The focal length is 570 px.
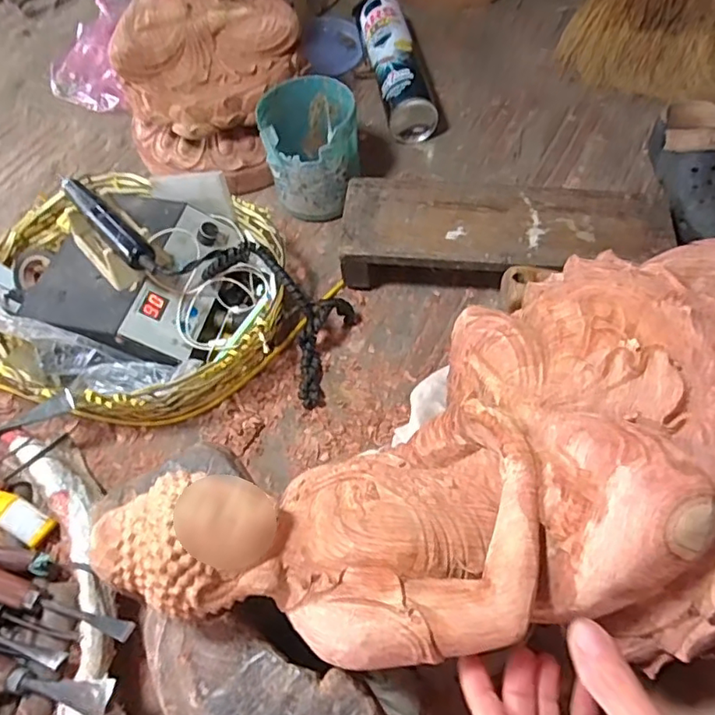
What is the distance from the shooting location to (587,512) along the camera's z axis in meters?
0.27

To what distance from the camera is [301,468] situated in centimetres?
53.0

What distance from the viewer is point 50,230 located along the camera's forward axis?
2.093 feet

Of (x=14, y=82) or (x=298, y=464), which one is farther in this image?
(x=14, y=82)

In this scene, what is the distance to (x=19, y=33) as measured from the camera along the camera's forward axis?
913 millimetres

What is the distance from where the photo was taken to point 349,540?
0.29 m

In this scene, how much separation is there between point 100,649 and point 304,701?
0.19 metres

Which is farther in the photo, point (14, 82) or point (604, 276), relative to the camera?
point (14, 82)

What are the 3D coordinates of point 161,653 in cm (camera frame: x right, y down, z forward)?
(-10.8, 16.4, 31.3)

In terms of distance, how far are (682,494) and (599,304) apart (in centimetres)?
12.6

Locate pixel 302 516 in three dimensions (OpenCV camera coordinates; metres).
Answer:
(-0.031, 0.091, 0.322)

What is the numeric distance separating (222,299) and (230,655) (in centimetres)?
35.9

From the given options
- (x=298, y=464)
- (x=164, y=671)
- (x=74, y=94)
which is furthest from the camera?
(x=74, y=94)

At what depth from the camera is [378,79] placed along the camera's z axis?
733 mm

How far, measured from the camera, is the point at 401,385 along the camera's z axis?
565 mm

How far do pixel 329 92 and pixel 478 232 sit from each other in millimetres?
237

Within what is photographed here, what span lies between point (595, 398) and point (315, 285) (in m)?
0.39

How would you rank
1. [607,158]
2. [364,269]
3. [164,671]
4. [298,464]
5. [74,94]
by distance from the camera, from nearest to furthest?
[164,671] → [298,464] → [364,269] → [607,158] → [74,94]

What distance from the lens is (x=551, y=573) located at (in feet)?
0.96

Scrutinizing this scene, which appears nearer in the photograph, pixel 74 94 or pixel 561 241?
pixel 561 241

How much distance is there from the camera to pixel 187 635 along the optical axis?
31.4cm

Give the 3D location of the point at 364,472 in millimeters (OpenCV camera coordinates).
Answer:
(4, 67, 332)
